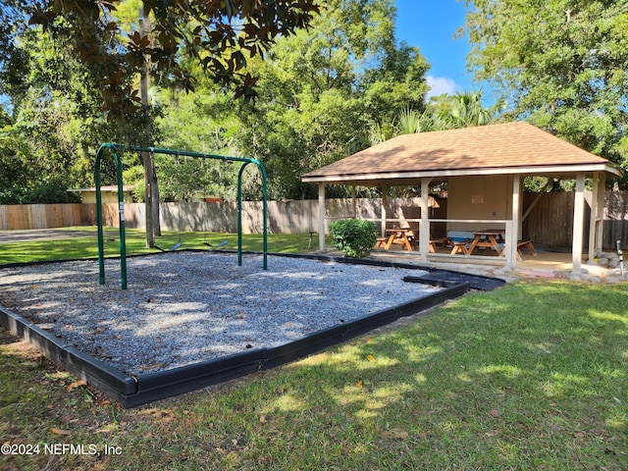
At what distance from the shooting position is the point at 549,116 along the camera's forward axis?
12703 millimetres

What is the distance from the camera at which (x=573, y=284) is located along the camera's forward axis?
766 centimetres

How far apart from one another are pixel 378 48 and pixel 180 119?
14.3 meters

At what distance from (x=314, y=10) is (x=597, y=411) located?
14.1 ft

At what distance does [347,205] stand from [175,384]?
53.1 ft

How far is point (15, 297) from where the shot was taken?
636 centimetres

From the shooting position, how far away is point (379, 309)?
5.65 meters

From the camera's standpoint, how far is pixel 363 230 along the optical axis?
10.7 meters

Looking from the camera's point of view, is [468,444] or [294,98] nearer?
[468,444]

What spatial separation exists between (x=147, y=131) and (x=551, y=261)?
10474 millimetres

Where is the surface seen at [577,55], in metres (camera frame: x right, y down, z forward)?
(7.89, -5.39, 12.14)

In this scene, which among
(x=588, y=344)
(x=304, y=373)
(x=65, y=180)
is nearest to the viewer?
(x=304, y=373)

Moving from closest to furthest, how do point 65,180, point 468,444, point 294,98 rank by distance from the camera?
1. point 468,444
2. point 294,98
3. point 65,180

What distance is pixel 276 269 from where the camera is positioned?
9109 mm

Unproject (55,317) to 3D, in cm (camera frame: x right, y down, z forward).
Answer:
(-337, 107, 529)

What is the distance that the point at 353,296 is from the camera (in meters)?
6.50

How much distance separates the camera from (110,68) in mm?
4930

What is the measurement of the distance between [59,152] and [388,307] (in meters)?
18.7

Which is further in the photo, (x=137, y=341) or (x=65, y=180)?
(x=65, y=180)

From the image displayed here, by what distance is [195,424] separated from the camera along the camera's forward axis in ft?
9.09

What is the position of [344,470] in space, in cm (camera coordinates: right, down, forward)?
(18, 134, 231)

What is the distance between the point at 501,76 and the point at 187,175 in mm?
17541

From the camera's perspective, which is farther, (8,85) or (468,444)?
(8,85)
